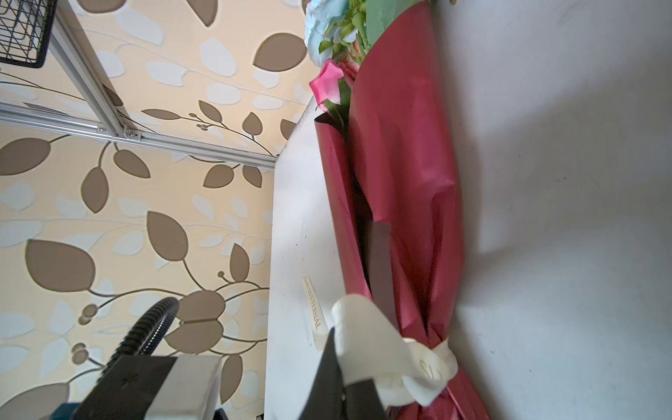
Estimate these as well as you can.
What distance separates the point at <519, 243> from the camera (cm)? 13.2 centimetres.
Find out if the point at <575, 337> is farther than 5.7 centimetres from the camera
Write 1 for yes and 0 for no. 1
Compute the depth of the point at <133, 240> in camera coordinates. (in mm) 631 millimetres.
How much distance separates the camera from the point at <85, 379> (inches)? 21.2 inches.
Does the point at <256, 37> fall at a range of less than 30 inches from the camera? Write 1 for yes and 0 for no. 1
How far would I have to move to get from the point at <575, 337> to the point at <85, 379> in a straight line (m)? 0.881 metres.
